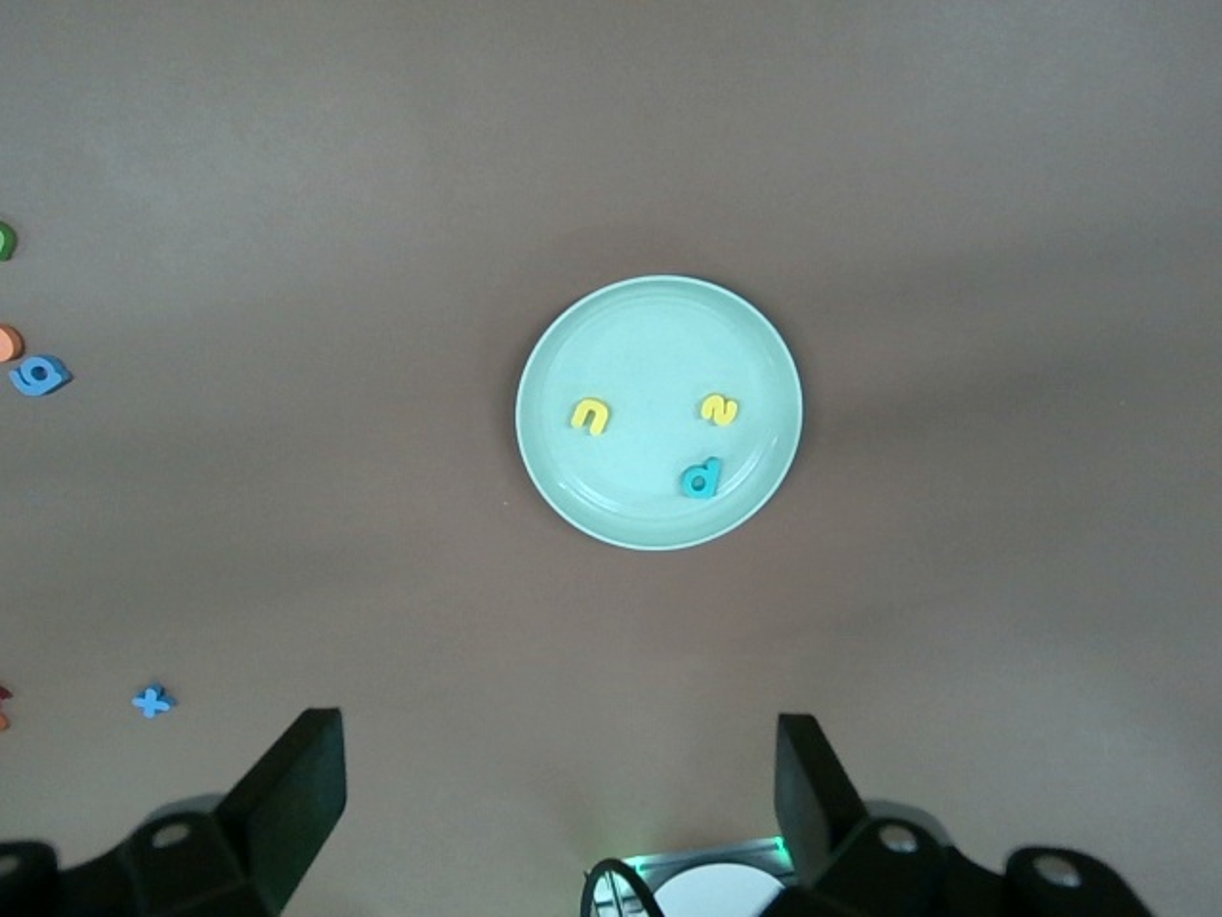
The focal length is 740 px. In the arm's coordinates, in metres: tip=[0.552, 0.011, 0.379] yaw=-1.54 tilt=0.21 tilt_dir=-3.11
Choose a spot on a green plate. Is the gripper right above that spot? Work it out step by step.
Green plate: pixel (631, 488)
Spot straight below the gripper: (593, 375)
Offset right in the image: about 0.025 m
Offset up in the image: about -0.085 m
Image right, in the arm's axes = (cos(yaw), sin(yaw)) = (cos(-1.54), sin(-1.54)) = (0.031, -1.000)
Image up, in the arm's axes = (-sin(yaw), cos(yaw)) = (1.000, 0.031)
Move = offset right * image right + offset up * image up = 0.025 * (0.031, -1.000) + (-0.085) * (1.000, 0.031) = (-0.084, -0.028) m
New position = tip + move = (0.552, 0.011) + (-0.084, -0.028) = (0.468, -0.017) m
Length of the move = sqrt((-0.084)^2 + (-0.028)^2) = 0.089 m
Lined up (within 0.02 m)? 0.089 >= 0.02, so no
